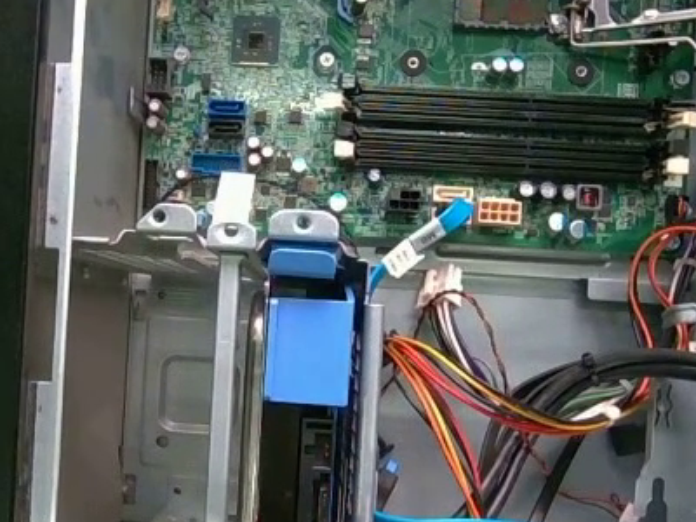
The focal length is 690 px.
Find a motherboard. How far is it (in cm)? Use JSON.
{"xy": [361, 49], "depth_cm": 30.9}
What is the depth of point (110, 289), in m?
0.289
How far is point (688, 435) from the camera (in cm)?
26.2
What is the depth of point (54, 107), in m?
0.164
